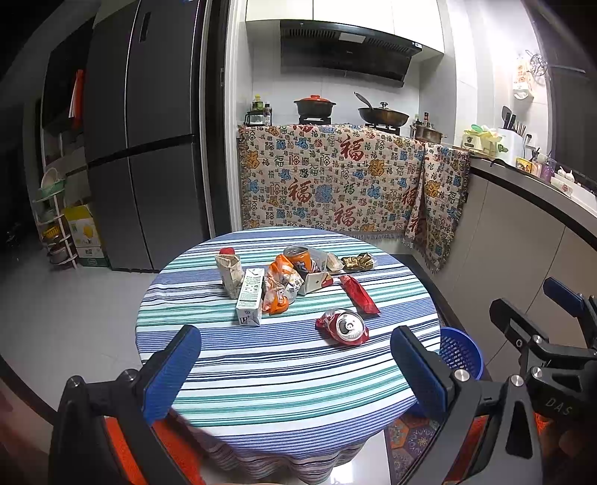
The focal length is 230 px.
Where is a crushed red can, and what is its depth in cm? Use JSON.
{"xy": [345, 325], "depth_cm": 33.7}
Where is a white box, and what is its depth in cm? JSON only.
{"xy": [249, 310], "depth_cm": 35.7}
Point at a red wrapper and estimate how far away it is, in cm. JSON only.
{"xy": [357, 293], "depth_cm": 43.6}
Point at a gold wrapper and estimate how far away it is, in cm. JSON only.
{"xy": [363, 261], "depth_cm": 53.8}
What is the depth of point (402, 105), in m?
1.358
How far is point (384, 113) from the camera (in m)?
1.073
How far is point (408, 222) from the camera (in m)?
1.159
